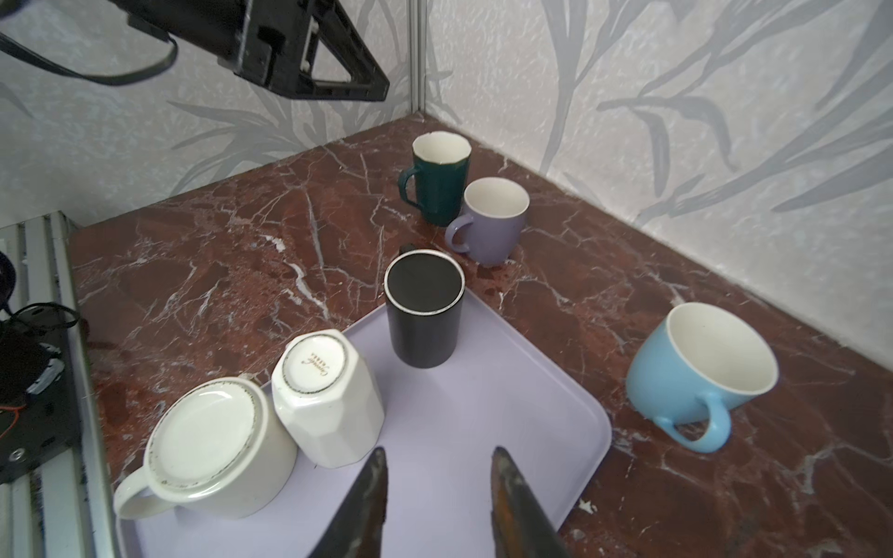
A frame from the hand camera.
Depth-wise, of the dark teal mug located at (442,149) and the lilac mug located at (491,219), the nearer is the lilac mug.
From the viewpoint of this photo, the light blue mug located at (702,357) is 31.0 cm away.
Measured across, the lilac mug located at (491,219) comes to 8.2 cm.
